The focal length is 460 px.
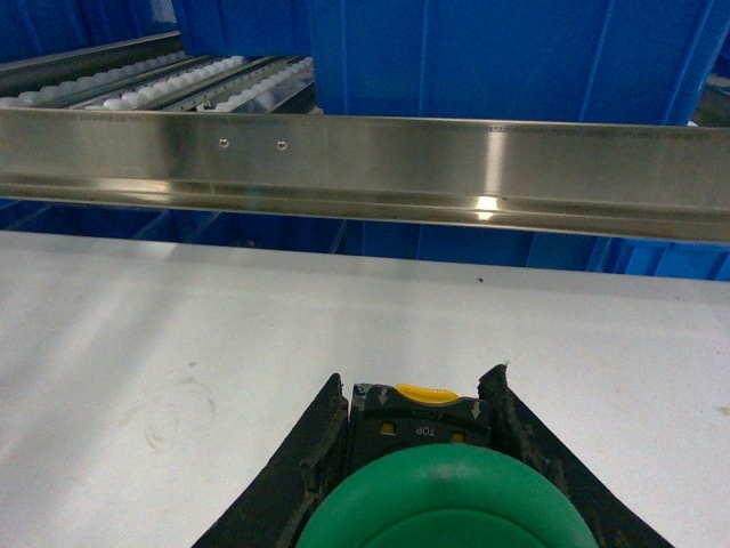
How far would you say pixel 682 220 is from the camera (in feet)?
1.351

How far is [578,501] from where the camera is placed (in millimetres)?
64

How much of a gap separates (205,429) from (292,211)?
21.6 cm

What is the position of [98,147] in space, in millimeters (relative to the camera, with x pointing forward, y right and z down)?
(447, -272, -133)

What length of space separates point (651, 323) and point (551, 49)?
273mm

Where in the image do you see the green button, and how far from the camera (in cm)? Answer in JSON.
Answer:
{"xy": [451, 502], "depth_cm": 6.2}

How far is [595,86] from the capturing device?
0.370 meters

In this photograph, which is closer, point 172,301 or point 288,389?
point 288,389

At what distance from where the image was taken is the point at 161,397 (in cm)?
40.1

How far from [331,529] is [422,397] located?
37 mm

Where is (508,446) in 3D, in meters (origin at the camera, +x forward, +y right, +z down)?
(0.075, 0.022, 0.027)

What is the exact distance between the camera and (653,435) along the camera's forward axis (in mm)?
363

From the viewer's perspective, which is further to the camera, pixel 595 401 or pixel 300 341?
pixel 300 341

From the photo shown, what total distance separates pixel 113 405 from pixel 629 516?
43.2 centimetres

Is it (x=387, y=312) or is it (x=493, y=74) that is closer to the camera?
(x=493, y=74)

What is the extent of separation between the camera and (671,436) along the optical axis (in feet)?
1.188

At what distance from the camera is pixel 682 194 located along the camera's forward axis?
0.390 m

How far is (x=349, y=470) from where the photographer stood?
7.9 centimetres
